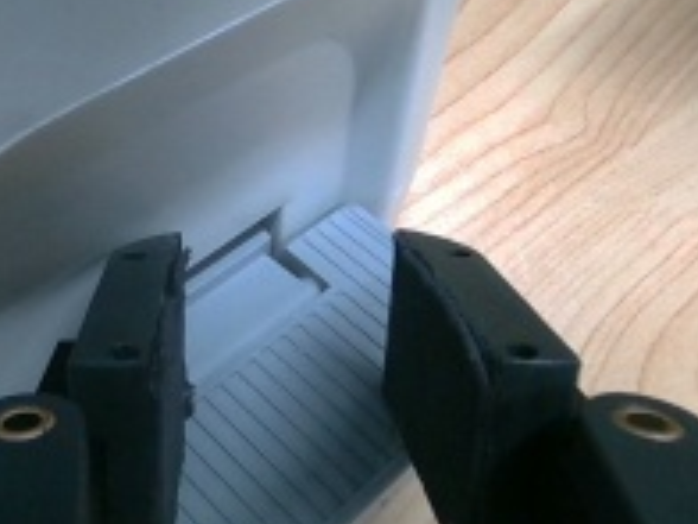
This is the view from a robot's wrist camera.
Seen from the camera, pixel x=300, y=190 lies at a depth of 11.3 centimeters.
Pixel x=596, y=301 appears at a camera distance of 15.7 centimeters.
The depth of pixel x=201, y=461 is 9.5 centimeters.
